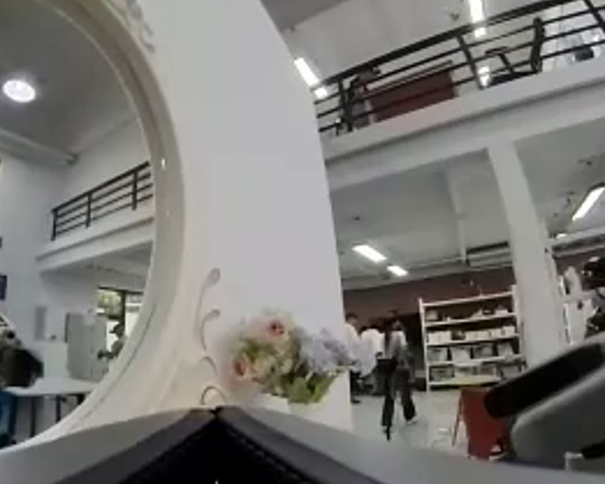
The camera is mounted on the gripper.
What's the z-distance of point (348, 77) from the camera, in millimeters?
~3750 millimeters.
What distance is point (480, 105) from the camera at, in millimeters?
~2876 millimeters.
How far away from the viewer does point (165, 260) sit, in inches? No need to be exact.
~18 inches.
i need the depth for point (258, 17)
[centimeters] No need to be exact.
~110 centimeters.
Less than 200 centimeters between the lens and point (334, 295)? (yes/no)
Yes.
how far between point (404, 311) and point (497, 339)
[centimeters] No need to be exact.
~189 centimeters.
